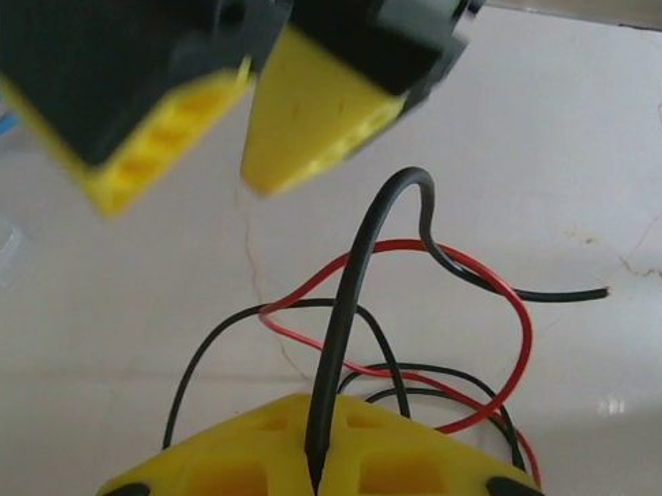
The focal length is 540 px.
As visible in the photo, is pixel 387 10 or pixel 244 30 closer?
pixel 244 30

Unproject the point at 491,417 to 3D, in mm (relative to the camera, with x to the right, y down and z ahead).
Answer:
(81, 86, 279)

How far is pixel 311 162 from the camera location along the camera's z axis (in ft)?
0.609

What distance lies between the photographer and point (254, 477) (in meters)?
0.073

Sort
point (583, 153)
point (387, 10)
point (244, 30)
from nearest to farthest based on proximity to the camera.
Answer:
point (244, 30) → point (387, 10) → point (583, 153)

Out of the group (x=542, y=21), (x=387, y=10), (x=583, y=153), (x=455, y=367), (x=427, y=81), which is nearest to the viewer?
(x=387, y=10)

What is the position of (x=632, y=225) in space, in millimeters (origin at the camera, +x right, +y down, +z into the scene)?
(180, -14, 325)

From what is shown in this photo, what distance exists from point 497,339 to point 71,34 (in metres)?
0.262

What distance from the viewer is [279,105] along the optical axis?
18.7cm

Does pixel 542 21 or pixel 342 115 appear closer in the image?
pixel 342 115

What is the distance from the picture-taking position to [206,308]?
12.08 inches

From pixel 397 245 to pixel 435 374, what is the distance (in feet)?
0.236

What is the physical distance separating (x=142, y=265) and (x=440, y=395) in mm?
186

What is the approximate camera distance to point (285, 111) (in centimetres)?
18.6

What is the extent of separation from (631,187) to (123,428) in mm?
328

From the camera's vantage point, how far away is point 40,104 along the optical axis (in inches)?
4.07

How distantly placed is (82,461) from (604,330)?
28.6 centimetres

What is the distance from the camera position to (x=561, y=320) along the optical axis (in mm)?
302

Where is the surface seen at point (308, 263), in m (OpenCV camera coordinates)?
(-0.014, 0.009, 0.317)

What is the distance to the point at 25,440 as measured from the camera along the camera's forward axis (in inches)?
10.95

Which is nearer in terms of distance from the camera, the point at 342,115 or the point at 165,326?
the point at 342,115

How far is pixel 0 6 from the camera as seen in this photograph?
4.07 inches

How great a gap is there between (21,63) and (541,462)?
0.278 metres
